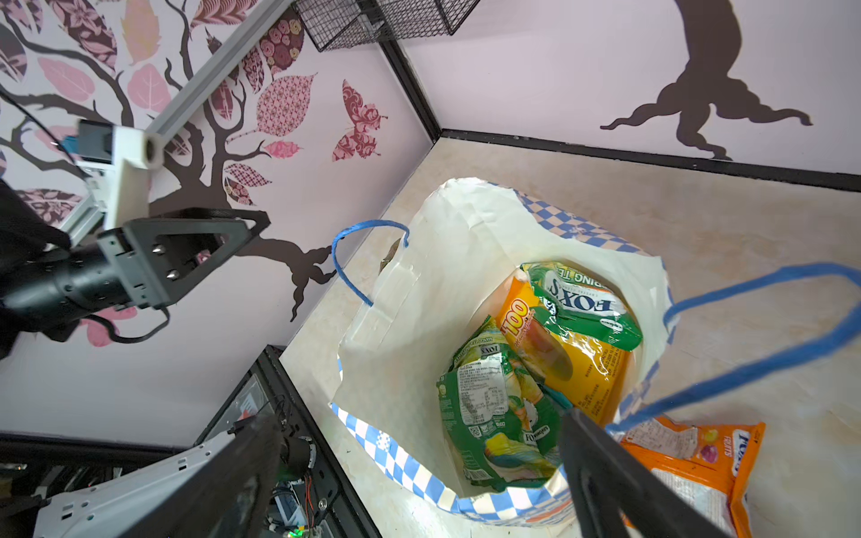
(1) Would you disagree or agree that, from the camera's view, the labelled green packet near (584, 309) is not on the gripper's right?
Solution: disagree
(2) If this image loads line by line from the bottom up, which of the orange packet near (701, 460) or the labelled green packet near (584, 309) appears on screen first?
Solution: the orange packet
